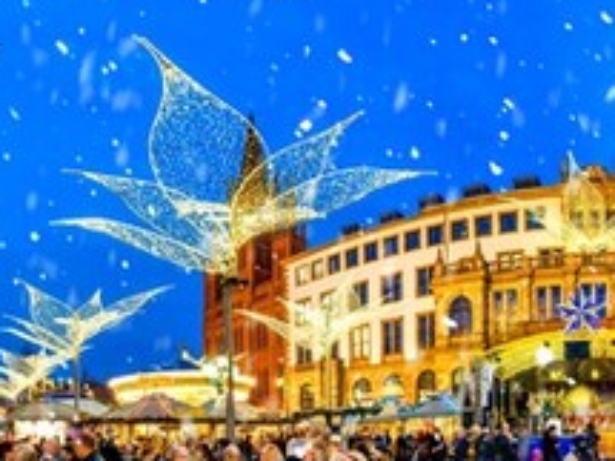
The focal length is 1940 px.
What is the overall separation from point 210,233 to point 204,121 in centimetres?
213

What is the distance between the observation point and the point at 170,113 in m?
23.8

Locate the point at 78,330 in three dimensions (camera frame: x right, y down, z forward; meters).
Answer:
(-7.14, 3.12, 60.01)

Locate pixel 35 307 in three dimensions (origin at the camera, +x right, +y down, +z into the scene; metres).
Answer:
(-10.38, 2.95, 73.40)

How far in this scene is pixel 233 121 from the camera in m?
24.0

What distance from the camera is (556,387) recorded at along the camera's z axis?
6074 centimetres

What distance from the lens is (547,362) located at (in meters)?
50.6

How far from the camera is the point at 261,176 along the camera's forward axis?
2577 centimetres

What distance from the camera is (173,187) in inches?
975

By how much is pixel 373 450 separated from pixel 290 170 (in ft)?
17.8

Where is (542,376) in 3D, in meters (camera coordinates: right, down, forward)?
(6.23, 3.92, 52.96)

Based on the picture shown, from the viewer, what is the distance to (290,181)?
25513 mm

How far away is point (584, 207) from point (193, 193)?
55.0 meters

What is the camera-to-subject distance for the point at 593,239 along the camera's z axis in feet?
221

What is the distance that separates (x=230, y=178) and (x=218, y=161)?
0.88ft

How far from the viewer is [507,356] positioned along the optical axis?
52.8 metres

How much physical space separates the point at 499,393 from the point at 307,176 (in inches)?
1118
